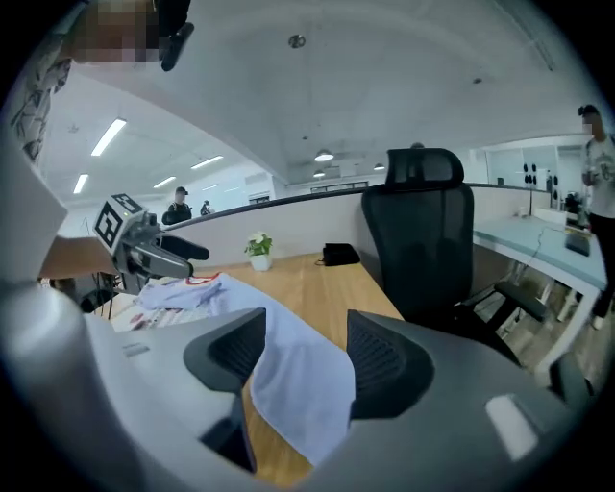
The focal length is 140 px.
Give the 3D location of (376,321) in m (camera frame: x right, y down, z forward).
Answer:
(0.035, 0.042, 0.065)

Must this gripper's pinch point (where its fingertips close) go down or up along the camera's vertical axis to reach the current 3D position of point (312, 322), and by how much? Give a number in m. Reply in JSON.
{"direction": "down", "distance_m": 0.108}

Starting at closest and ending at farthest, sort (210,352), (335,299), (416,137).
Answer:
(210,352) → (335,299) → (416,137)

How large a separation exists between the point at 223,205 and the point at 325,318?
5.794 meters

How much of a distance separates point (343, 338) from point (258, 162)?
12.586ft

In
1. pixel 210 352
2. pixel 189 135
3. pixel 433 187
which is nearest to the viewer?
pixel 210 352

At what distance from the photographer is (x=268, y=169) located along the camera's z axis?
3937 mm

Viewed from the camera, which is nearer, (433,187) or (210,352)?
(210,352)

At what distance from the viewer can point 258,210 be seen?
0.600 m

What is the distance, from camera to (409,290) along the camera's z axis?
47.7cm

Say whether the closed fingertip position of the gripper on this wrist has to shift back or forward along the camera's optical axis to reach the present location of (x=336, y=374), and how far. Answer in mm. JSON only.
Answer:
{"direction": "forward", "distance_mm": 48}

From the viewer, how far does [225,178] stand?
15.313ft

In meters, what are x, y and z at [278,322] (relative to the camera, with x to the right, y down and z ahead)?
(-0.061, 0.168, 0.272)

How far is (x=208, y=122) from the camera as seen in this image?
1.220 meters

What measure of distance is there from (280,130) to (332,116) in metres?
1.581

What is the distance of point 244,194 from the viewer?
191.72 inches

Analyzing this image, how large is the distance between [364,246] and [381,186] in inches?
10.59

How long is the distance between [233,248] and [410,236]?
0.755 metres

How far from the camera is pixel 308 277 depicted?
44.6 cm

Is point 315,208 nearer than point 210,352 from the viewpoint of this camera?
No

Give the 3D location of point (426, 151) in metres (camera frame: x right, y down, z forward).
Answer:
(0.459, -0.346, 0.419)

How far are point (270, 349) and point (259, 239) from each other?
0.359m

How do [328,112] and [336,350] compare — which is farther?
[328,112]

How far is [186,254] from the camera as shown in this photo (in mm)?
215

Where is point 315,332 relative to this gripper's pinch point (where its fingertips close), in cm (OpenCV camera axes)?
(2.1, 11.3, 13.1)

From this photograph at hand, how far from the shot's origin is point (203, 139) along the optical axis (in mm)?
3337

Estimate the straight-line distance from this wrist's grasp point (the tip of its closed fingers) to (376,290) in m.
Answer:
0.283
